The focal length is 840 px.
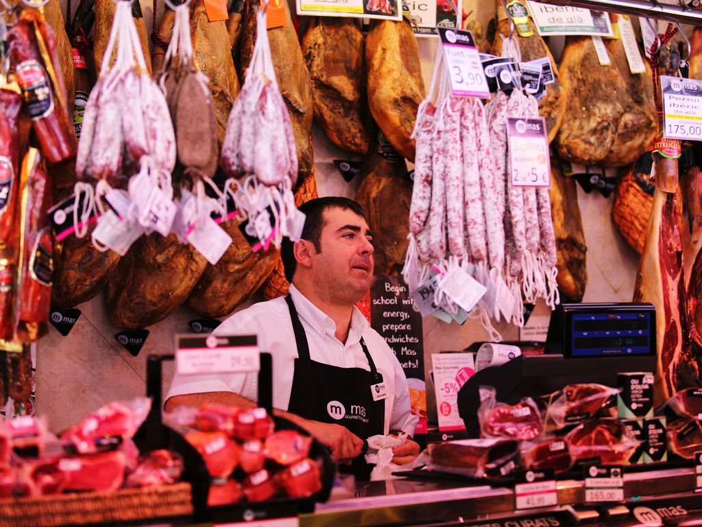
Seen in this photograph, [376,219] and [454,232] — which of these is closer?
[454,232]

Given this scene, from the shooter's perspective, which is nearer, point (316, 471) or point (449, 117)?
point (316, 471)

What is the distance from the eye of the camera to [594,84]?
4513 mm

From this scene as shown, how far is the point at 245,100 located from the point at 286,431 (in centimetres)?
99

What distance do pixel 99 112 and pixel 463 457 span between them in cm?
136

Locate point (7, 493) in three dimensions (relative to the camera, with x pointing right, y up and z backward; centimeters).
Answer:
(-68, -45, -165)

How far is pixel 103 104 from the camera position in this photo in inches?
88.3

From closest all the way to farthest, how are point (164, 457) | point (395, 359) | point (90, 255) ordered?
point (164, 457)
point (90, 255)
point (395, 359)

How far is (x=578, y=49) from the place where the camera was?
4.58 metres

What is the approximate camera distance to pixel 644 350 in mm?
2569

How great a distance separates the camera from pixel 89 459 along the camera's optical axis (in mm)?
1734

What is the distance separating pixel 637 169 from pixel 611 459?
9.53 ft

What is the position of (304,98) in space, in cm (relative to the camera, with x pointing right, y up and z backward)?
(-22, 76, -384)

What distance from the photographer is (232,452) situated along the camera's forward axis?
6.12ft

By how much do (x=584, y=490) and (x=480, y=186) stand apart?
1558mm

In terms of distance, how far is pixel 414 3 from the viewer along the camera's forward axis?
14.4 ft

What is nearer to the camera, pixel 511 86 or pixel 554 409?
pixel 554 409

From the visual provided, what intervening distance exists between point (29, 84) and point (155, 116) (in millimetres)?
406

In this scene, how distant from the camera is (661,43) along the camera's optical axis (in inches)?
175

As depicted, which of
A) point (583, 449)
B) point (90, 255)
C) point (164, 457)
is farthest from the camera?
point (90, 255)

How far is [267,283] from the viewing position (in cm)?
405

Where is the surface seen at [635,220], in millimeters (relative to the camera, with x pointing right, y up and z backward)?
(1681, 253, -4935)

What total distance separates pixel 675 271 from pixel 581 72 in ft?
4.05
